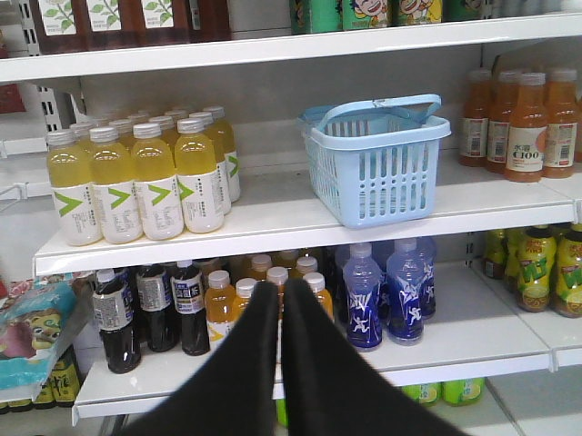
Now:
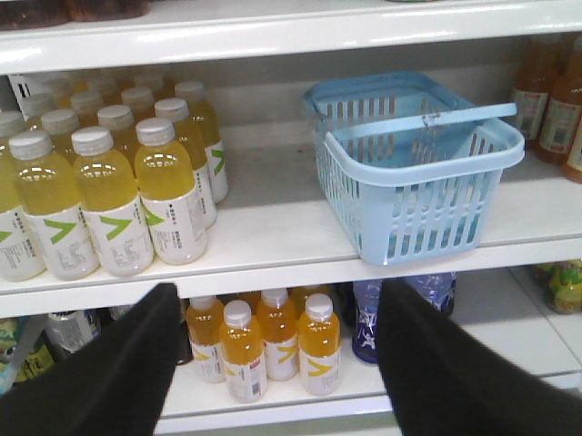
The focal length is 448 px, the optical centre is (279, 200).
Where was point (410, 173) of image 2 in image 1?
[367, 140]
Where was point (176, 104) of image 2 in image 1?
[204, 114]
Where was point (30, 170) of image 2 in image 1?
[101, 152]
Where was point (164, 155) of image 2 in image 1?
[195, 143]
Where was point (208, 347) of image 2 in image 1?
[222, 324]
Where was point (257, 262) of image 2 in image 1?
[262, 230]
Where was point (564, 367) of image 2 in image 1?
[533, 349]
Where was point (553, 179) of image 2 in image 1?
[497, 181]
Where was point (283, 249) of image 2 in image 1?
[282, 223]
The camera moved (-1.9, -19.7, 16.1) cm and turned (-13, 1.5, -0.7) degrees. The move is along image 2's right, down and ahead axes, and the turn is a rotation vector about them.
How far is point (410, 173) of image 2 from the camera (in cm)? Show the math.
In image 1: (367, 140)
Lens distortion: small
With the camera's turn undone = (367, 140) rotated by (13, -1.5, 0.7) degrees = (361, 33)
Shift in y = 33 − 173 = -140 px
Pixels from centre = 33 − 200 = -167 px
Depth = (focal length × move down − pixels from centre × move ahead) ÷ shift = (448 × (-19.7) − (-167) × 16.1) ÷ (-140) = (-8825.6 − (-2688.7)) ÷ (-140) = -6136.9 ÷ (-140) = 43.8 cm
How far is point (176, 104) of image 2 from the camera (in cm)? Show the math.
In image 1: (204, 114)
Lens distortion: small
With the camera's turn undone = (204, 114) rotated by (13, -1.5, 0.7) degrees = (188, 0)
Shift in y = 0 − 104 = -104 px
Pixels from centre = 0 − 200 = -200 px
Depth = (focal length × move down − pixels from centre × move ahead) ÷ shift = (448 × (-19.7) − (-200) × 16.1) ÷ (-104) = (-8825.6 − (-3220)) ÷ (-104) = -5605.6 ÷ (-104) = 53.9 cm
